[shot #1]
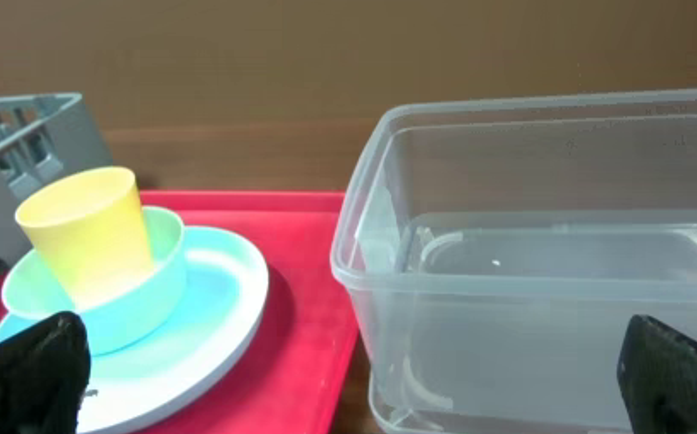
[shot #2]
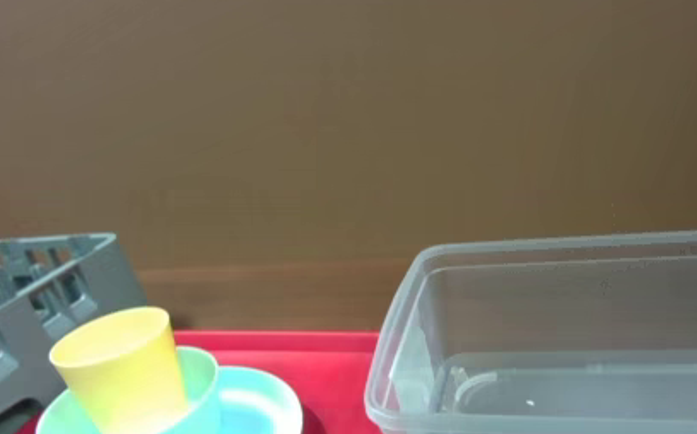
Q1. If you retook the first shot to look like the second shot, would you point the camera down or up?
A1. up

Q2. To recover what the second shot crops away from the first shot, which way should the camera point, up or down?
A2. down

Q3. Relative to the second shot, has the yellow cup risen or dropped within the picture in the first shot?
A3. risen

